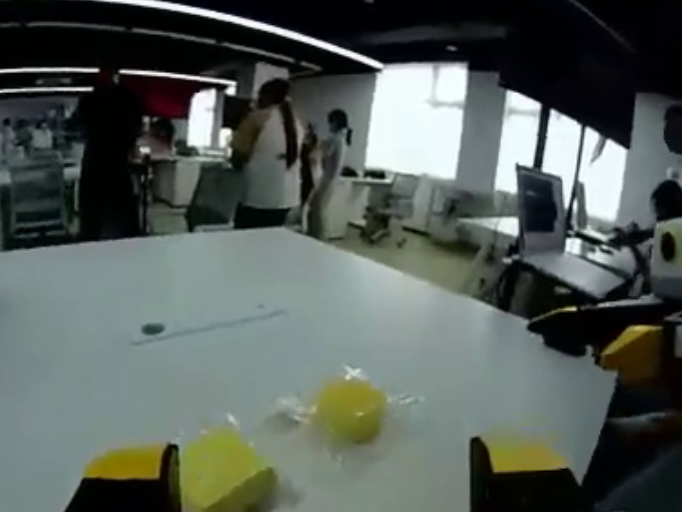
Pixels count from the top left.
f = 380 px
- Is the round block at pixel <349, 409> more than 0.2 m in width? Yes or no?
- No.
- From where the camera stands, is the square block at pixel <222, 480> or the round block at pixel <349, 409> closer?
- The square block.
